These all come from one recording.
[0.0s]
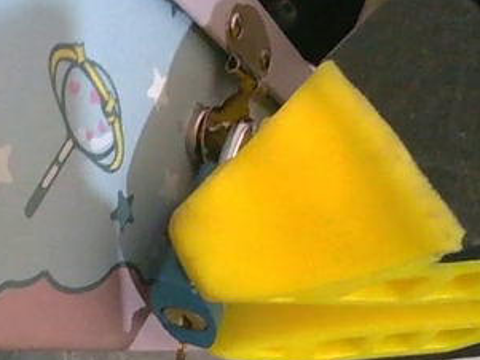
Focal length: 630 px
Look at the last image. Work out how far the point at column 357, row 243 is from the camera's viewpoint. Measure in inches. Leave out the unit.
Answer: 3.1
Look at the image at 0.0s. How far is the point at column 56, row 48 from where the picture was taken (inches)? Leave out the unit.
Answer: 3.1
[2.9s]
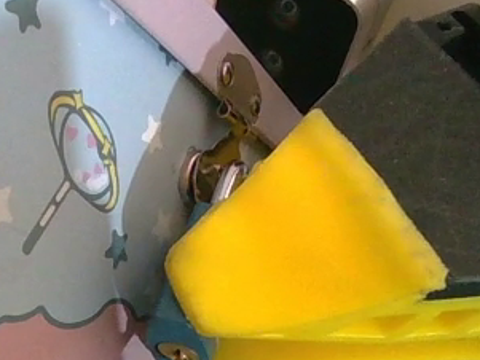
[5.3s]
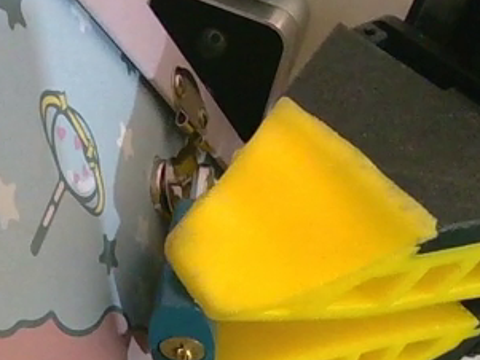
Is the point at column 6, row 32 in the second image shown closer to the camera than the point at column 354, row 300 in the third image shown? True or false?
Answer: True.
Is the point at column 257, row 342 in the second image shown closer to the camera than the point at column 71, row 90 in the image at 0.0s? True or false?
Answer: False.
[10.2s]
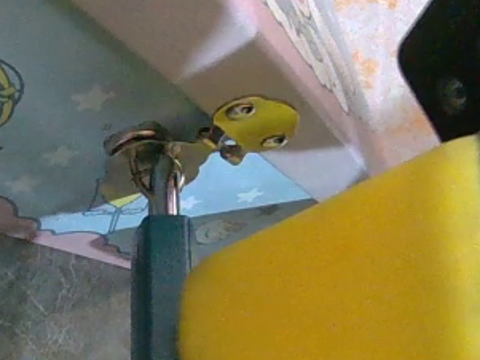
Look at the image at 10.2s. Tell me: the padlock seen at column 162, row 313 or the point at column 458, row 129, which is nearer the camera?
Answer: padlock seen at column 162, row 313
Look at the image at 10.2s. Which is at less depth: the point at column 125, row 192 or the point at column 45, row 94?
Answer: point at column 45, row 94
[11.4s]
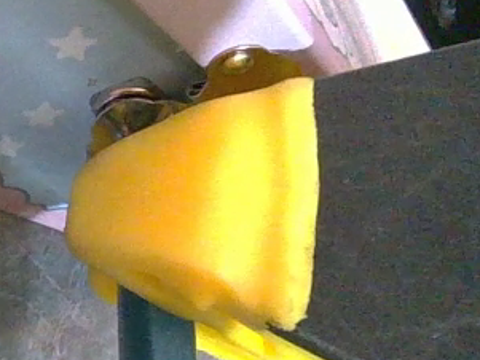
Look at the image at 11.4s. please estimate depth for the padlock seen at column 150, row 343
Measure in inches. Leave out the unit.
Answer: 3.5
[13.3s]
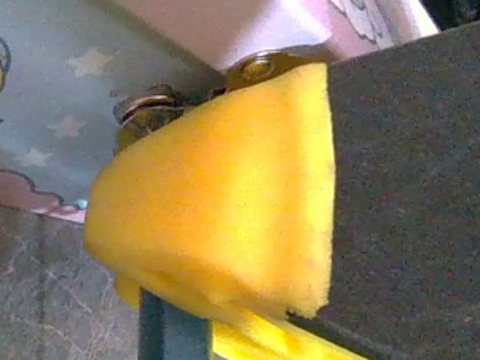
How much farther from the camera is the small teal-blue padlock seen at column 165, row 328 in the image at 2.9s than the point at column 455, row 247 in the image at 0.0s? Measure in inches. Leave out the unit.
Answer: 1.1
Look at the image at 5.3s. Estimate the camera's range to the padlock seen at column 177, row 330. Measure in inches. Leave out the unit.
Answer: 3.9
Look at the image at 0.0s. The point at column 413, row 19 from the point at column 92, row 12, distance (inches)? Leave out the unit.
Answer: 1.7
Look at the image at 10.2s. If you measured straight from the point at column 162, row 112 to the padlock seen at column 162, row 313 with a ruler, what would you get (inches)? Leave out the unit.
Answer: 1.3
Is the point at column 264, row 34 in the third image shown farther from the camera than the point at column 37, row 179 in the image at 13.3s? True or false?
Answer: True.
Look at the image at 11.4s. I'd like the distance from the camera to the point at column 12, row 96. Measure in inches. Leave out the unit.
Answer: 3.8
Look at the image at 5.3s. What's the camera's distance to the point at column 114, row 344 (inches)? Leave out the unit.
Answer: 3.9
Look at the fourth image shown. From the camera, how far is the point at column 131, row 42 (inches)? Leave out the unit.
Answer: 3.3
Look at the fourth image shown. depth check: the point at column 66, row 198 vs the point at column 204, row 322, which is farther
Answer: point at column 66, row 198
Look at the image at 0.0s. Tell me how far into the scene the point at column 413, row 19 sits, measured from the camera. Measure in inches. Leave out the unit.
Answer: 3.6
